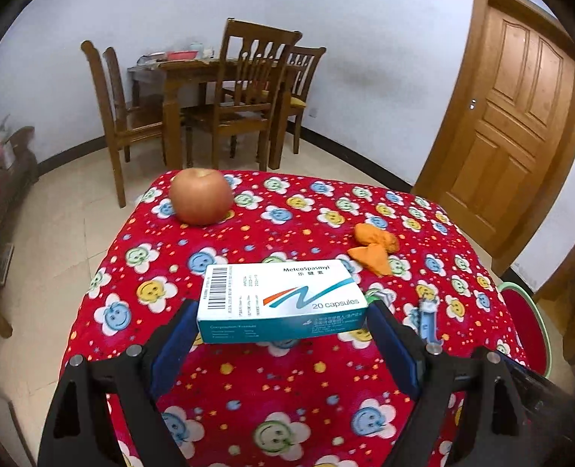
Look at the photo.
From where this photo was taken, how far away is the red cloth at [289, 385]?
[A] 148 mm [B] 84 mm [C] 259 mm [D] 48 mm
A
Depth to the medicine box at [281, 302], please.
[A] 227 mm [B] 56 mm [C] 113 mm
C
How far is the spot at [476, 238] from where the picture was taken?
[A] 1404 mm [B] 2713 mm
A
